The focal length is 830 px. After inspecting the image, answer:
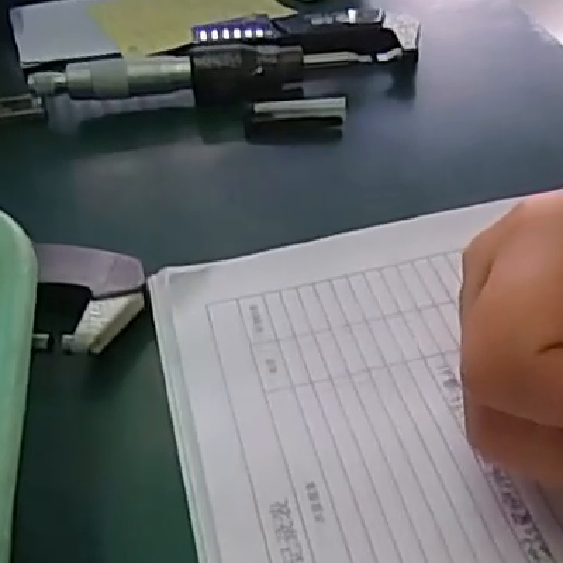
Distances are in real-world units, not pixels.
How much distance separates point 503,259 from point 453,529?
2.83 inches

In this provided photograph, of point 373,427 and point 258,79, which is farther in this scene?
point 258,79

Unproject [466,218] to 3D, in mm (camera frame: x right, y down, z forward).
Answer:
(66, -22, 296)

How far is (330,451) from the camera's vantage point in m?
0.23

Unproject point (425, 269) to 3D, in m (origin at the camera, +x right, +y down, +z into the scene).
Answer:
(0.048, -0.004, 0.278)

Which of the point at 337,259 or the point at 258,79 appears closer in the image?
the point at 337,259

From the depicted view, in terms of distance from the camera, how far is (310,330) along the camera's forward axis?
0.26 meters

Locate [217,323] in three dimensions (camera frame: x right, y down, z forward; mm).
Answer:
(-21, 13, 267)

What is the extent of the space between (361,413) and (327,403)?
11mm

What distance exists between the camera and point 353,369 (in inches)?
9.79

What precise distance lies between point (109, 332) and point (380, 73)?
197 mm

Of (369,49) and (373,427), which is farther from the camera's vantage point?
(369,49)

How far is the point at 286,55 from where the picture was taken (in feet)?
1.22

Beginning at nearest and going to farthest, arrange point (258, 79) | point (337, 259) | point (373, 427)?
point (373, 427) → point (337, 259) → point (258, 79)

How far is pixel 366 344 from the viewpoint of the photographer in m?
0.26

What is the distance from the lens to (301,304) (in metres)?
0.27

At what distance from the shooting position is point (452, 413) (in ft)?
0.77

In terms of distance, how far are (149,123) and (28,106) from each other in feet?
0.18

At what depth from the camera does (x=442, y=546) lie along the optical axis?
8.02 inches

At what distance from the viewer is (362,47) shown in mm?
381

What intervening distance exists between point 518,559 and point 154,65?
10.30 inches

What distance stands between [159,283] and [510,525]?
137 mm

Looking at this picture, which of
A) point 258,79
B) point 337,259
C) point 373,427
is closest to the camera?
point 373,427
